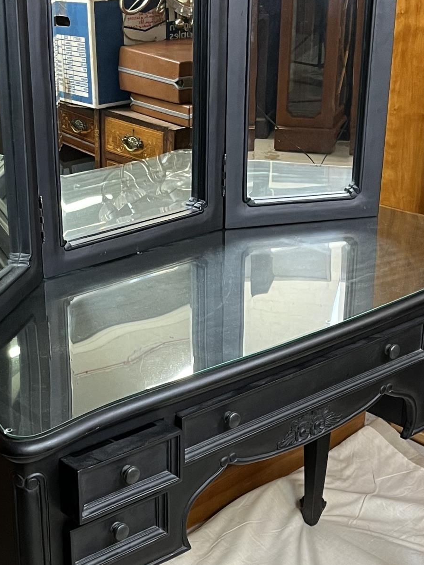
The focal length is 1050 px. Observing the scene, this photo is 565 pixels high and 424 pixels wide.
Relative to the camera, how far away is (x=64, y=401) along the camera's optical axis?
4.87ft

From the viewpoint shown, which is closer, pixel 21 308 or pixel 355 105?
pixel 21 308

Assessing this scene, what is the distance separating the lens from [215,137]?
6.97 feet

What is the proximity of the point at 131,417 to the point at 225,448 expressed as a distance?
0.23 meters

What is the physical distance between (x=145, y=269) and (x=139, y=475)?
0.54 meters

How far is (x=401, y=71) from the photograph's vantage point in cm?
284

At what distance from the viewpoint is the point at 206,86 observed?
207cm

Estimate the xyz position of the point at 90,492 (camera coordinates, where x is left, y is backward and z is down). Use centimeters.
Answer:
(17, -148, 30)

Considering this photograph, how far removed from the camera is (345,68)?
7.34ft

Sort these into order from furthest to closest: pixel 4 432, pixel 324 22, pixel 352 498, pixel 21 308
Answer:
pixel 352 498, pixel 324 22, pixel 21 308, pixel 4 432

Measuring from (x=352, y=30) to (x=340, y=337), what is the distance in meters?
0.77

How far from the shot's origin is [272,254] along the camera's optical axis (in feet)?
6.84

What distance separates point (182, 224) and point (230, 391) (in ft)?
1.79

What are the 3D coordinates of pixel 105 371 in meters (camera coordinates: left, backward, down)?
(0.16, -1.58, 0.13)

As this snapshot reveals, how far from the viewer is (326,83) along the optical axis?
2222mm

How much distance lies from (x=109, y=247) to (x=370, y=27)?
732 millimetres

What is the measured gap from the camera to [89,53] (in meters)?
1.89

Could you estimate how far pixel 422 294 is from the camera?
74.5 inches

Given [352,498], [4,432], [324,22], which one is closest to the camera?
[4,432]

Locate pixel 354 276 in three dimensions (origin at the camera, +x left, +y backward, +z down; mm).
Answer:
(-261, -1966, -9)

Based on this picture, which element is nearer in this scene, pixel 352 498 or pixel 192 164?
pixel 192 164

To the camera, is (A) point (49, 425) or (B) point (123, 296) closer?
(A) point (49, 425)

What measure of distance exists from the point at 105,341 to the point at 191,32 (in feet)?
2.23
